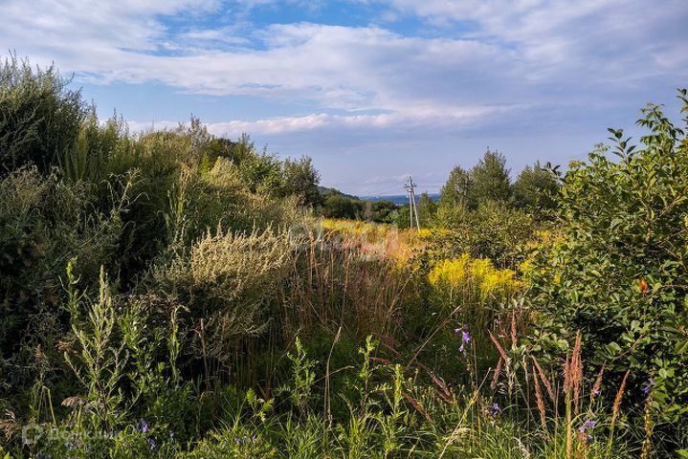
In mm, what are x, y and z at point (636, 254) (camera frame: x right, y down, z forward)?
(1664, 144, 2963)

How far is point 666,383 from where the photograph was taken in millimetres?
2738

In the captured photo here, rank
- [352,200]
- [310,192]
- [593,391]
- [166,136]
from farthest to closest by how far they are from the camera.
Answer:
1. [352,200]
2. [310,192]
3. [166,136]
4. [593,391]

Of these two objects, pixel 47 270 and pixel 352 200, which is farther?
pixel 352 200

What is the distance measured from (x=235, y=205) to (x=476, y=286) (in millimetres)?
3010

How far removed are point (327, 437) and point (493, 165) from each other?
24767mm

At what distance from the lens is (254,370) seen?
3938 mm

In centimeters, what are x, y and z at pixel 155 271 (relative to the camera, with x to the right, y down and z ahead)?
(-149, 33, 412)

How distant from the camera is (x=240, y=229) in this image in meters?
5.73

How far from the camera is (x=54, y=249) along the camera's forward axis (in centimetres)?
389

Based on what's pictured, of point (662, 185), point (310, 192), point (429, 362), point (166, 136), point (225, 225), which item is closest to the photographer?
point (662, 185)

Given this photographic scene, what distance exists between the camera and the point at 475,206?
2641 cm

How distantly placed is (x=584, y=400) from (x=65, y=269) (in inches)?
147

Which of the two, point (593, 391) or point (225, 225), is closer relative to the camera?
point (593, 391)

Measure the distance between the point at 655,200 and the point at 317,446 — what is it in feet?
7.77

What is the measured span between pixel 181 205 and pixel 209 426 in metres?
2.11

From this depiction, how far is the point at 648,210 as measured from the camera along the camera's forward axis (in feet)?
9.39

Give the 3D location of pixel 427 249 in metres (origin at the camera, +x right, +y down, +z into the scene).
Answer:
(1.14, 0.27, 7.13)

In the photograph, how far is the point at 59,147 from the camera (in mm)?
5625

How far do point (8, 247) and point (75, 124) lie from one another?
8.78 ft

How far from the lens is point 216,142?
15.4m

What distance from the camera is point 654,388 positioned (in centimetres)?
273
